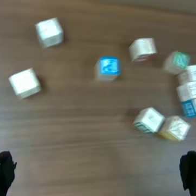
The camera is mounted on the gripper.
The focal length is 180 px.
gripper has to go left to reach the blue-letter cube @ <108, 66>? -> nope
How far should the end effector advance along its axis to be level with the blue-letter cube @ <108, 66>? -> Roughly 8.2 inches ahead of the tips.
